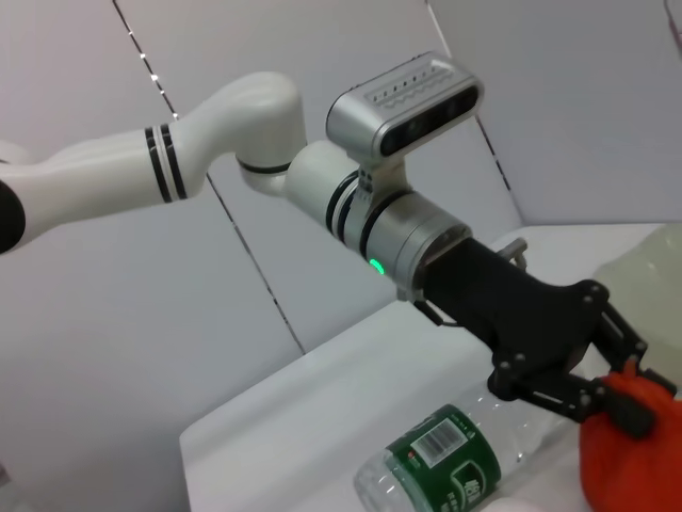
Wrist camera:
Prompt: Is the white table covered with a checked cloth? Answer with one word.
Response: No

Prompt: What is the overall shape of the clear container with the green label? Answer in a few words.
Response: Roughly cylindrical

Prompt: Given the spot at (629, 459) and the surface at (386, 206), return the one farther from the camera.
Response: The surface at (386, 206) is deeper.

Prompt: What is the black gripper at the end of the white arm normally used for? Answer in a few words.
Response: Grasping and holding objects

